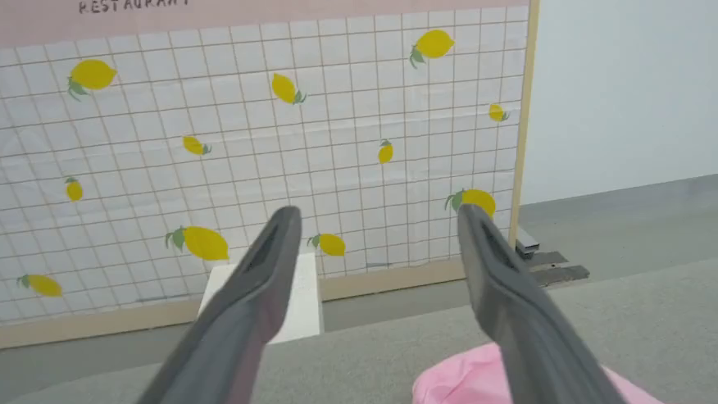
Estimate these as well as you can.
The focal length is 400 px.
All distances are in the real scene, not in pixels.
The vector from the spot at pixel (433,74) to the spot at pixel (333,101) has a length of 7.7 inches.
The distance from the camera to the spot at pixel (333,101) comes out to 29.1 inches.
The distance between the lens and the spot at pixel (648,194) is 49.4 inches.
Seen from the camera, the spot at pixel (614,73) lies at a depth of 39.8 inches.
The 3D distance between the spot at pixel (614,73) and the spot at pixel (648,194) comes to 18.7 inches.
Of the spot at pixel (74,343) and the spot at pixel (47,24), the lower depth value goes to the spot at pixel (47,24).
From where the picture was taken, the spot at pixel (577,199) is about 46.3 inches away.
